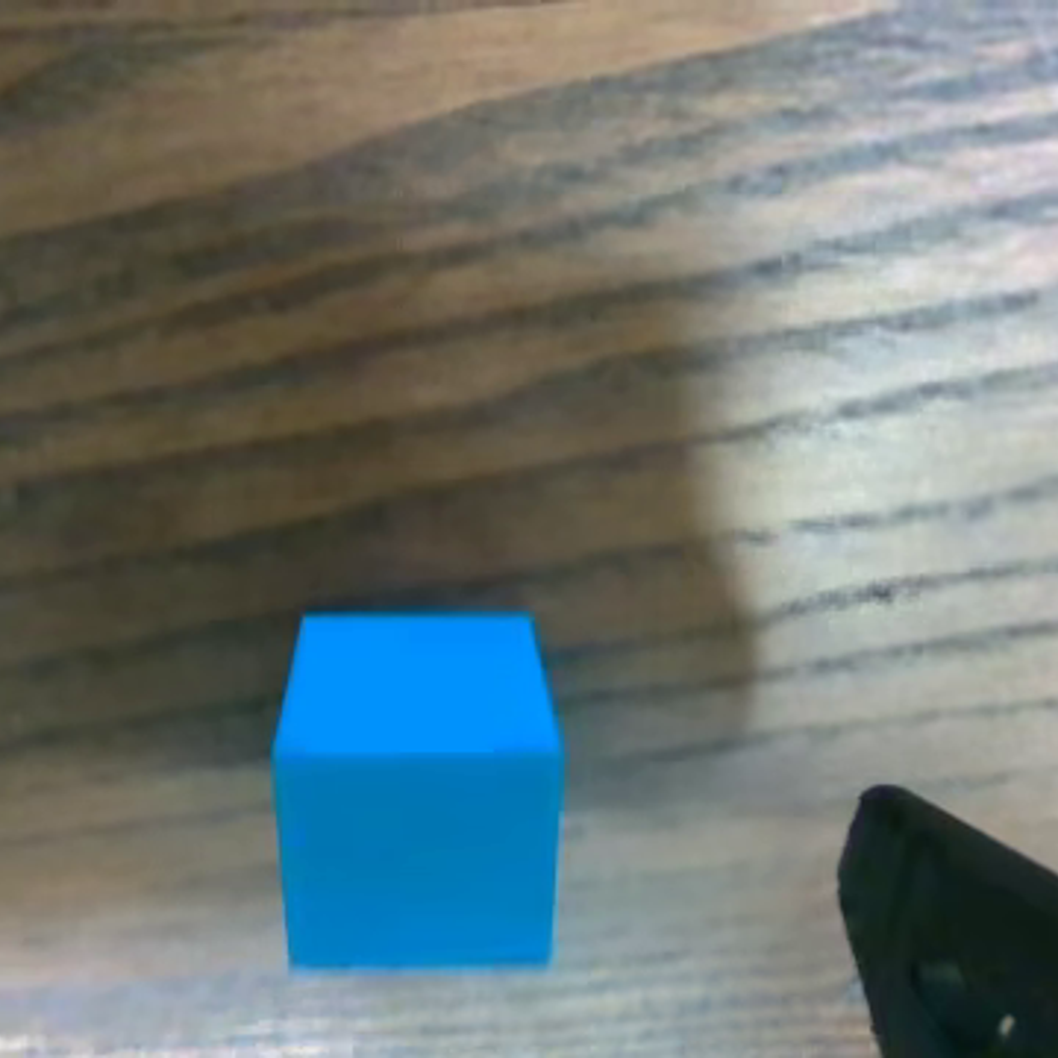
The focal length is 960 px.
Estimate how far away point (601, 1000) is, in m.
0.13
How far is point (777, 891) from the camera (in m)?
0.12
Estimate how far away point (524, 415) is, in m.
0.10
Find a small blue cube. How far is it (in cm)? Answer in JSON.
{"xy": [418, 780], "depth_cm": 8.4}
